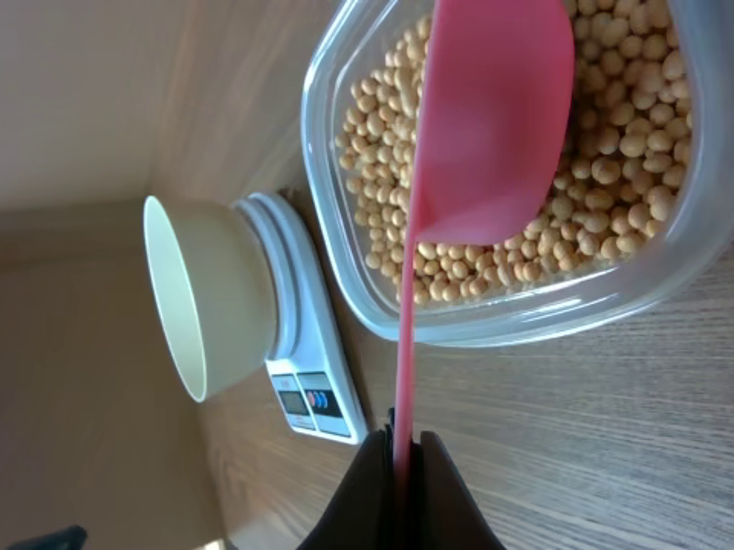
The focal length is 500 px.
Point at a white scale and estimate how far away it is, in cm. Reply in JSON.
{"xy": [306, 359], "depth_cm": 40.1}
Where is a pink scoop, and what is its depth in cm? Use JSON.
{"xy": [499, 54], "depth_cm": 10.6}
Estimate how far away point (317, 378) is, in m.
0.393
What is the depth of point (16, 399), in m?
0.918
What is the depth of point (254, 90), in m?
0.440
